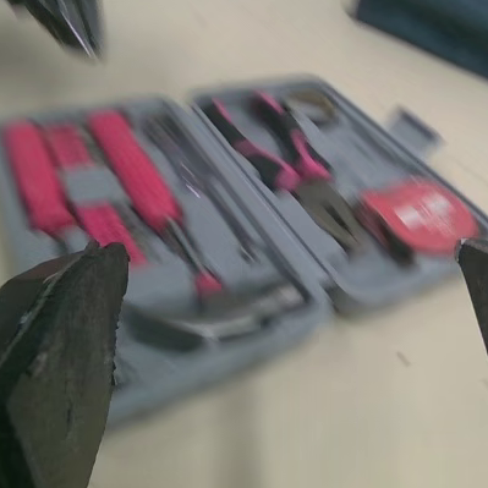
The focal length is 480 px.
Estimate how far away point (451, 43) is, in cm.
50.2
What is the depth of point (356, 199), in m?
0.28
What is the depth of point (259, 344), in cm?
19.6
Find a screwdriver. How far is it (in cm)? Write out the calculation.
Location: (155, 204)
Edges: (138, 213), (172, 193)
Size in the image = √((172 − 138)² + (213 − 193)²) = 39 px
True size ≈ 2.0 cm
Depth = focal length × true size ÷ size in the image = 480 × 2.0 ÷ 39 = 24.6 cm
